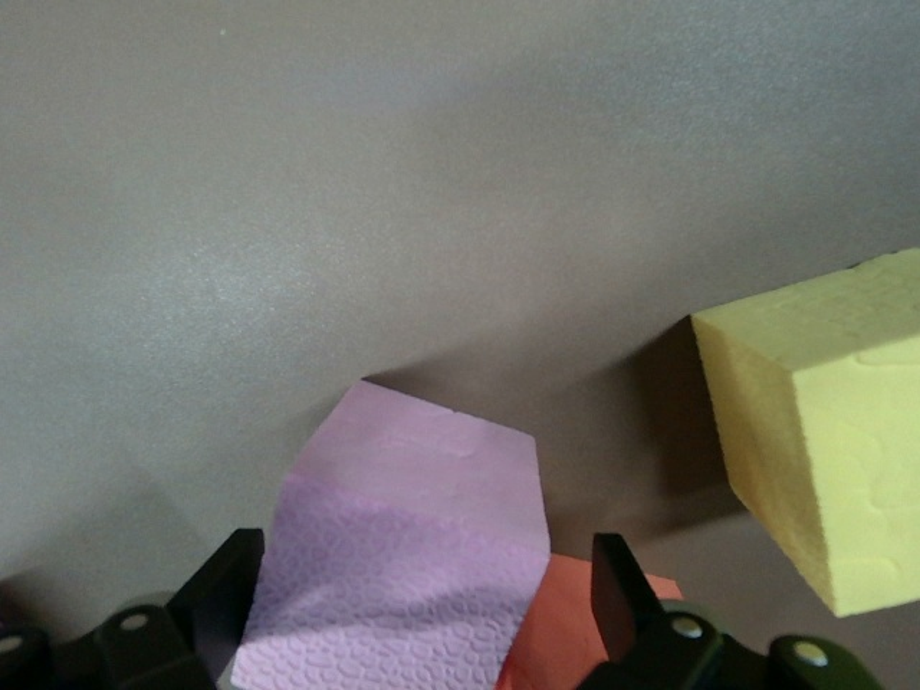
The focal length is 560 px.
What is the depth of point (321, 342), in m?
0.174
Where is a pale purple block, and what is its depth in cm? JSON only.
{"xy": [407, 559], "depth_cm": 11.9}
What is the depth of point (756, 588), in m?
0.189
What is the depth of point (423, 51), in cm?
15.1
